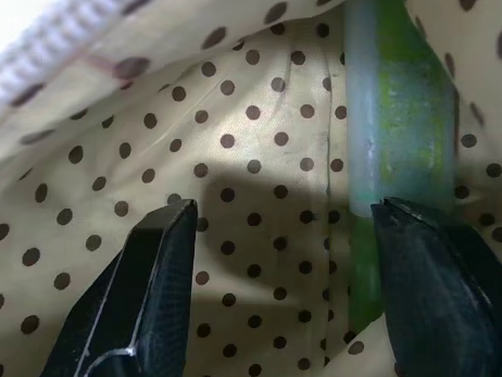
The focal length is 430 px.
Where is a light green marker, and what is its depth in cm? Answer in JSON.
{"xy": [397, 110], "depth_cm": 10.7}
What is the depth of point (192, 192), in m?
0.115
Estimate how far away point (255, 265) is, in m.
0.117
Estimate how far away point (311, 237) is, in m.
0.119
